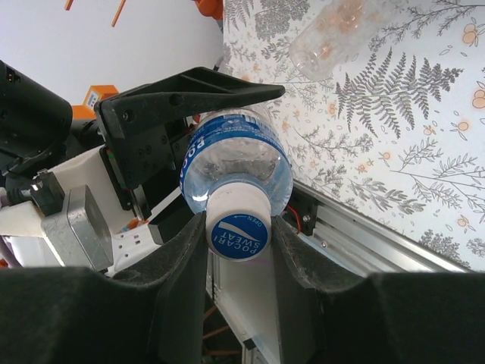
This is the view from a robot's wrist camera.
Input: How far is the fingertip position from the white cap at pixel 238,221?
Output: That's about 2.0 centimeters.
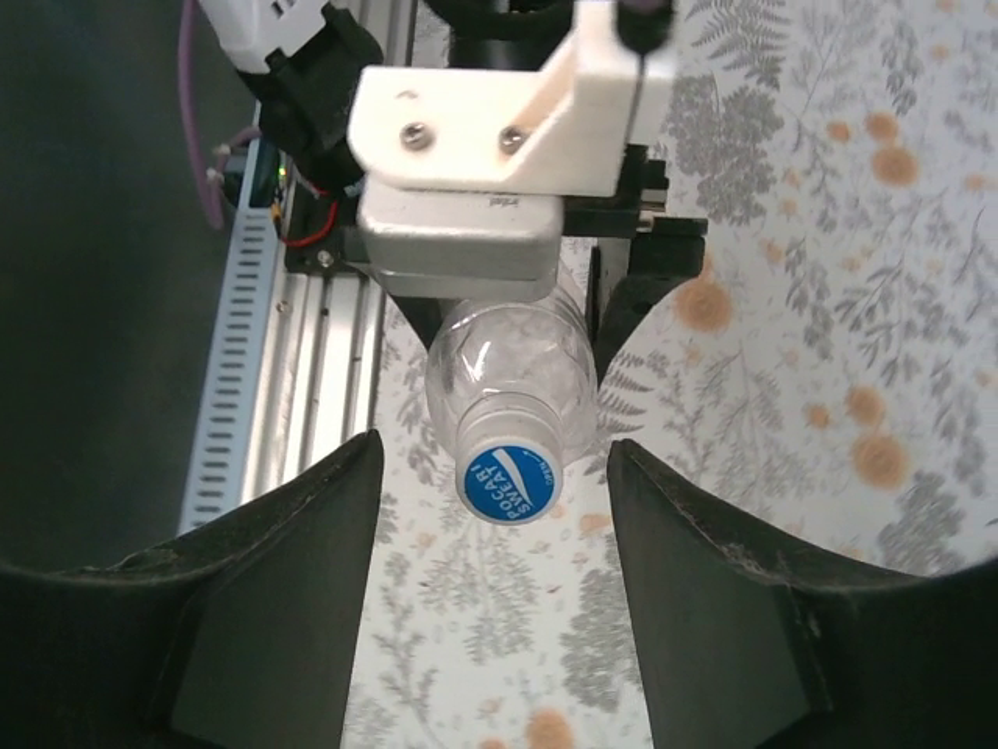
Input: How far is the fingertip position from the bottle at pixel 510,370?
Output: That's about 4.4 centimeters.
